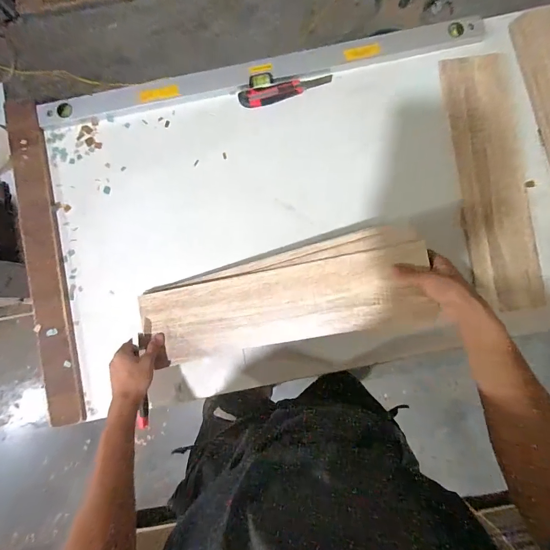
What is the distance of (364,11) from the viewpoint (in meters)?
1.61

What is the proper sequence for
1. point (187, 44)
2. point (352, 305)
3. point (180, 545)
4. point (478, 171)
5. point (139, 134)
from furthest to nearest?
1. point (187, 44)
2. point (139, 134)
3. point (478, 171)
4. point (352, 305)
5. point (180, 545)

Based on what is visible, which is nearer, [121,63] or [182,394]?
[182,394]

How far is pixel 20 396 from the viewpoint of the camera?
157.8 centimetres

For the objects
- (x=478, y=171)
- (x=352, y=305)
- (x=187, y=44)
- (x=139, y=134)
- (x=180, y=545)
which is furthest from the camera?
(x=187, y=44)

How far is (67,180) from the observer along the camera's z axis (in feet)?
2.51

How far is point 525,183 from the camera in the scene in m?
0.73

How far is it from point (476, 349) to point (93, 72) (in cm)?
230.3

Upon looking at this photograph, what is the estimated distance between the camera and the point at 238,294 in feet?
2.11

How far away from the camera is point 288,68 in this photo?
748mm

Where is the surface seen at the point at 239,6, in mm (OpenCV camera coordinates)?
(-182, -1393, 1767)

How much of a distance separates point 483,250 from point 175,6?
201.6 cm

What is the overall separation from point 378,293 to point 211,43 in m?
1.98

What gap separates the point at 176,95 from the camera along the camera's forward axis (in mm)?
770

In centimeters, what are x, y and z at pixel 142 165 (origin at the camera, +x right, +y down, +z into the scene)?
(-29.6, -24.5, 76.4)

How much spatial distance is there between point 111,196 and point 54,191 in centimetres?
13.0

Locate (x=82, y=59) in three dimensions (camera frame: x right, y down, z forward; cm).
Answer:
(-105.2, -117.8, 186.1)

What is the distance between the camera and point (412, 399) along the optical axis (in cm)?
151.1

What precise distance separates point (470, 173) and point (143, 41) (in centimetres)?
198.8

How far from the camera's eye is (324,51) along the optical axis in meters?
0.75

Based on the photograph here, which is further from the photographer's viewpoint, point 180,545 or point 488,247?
point 488,247

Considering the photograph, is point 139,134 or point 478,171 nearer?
point 478,171

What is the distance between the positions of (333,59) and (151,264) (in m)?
0.61
